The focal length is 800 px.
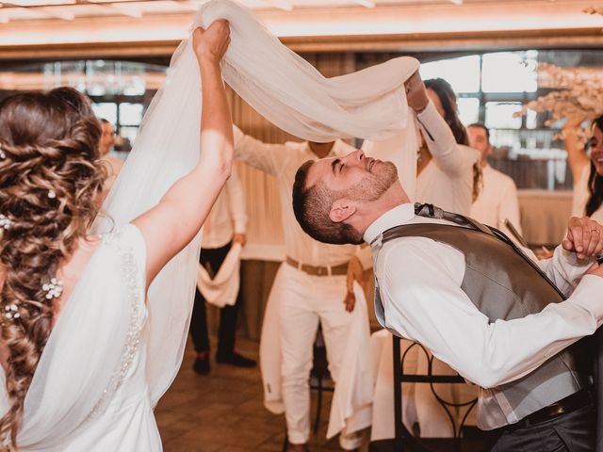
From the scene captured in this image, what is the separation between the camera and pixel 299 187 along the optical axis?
2553 mm

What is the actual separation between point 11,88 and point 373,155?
20.0ft

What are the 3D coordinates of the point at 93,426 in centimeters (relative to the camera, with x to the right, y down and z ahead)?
(-46, 45, 179)

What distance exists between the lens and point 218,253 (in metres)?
6.09

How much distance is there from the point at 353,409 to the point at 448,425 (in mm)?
460

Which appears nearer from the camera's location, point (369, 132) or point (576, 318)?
point (576, 318)

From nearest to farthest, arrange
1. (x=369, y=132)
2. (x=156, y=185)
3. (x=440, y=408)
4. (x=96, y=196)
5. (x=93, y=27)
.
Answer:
(x=96, y=196), (x=156, y=185), (x=369, y=132), (x=440, y=408), (x=93, y=27)

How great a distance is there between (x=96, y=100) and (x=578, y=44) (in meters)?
4.70

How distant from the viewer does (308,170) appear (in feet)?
8.37

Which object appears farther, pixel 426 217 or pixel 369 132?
pixel 369 132

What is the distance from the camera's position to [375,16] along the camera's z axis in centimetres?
620

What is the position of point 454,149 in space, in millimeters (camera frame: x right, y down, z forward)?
(629, -315, 3303)

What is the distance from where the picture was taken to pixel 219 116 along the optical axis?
183cm

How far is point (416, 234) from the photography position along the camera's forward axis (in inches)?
84.8

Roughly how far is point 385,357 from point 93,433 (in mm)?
2302

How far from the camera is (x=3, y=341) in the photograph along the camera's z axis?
168 centimetres

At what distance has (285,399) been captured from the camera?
13.9 feet

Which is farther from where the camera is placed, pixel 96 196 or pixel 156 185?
pixel 156 185

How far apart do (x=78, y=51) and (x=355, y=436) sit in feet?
14.9

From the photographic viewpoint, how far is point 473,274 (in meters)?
2.08

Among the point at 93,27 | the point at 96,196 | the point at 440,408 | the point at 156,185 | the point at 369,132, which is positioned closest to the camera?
the point at 96,196

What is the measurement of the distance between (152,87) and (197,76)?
602 cm

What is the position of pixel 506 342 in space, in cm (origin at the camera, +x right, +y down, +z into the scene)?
(48, 27, 187)
